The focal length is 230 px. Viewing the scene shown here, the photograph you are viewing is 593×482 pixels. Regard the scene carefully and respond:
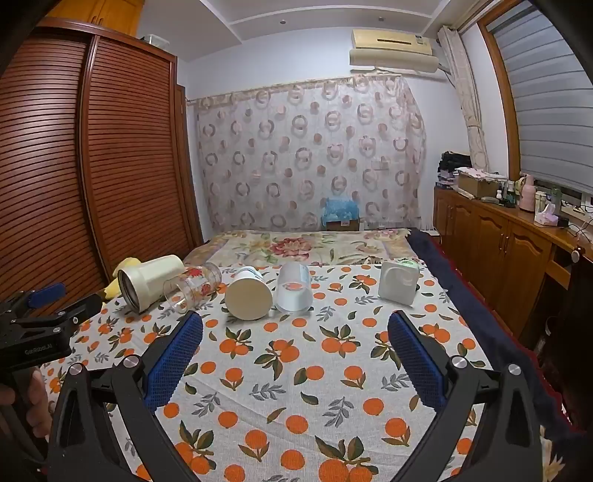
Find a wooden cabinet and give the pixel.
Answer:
[500, 241]

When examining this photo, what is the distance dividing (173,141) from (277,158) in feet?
3.647

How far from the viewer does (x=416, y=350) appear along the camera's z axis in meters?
0.075

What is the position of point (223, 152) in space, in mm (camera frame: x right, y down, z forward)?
(-748, -1021, 2145)

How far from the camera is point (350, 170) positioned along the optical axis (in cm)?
205.9

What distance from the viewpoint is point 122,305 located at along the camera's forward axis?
14.99 inches

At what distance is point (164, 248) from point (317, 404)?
4.218 ft

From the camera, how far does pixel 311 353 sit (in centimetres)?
26.3

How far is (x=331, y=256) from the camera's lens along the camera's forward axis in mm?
1202

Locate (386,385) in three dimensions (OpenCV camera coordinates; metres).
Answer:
(0.097, 0.145, 0.200)

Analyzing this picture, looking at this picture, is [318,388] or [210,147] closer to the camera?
[318,388]

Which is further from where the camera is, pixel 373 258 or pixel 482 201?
pixel 482 201

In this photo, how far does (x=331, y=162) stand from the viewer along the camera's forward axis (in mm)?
2064

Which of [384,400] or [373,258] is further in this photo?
[373,258]

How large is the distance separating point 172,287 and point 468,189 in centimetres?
193.3

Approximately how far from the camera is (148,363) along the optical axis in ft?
0.211

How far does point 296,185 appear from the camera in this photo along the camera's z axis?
2.185m

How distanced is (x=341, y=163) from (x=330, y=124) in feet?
1.307
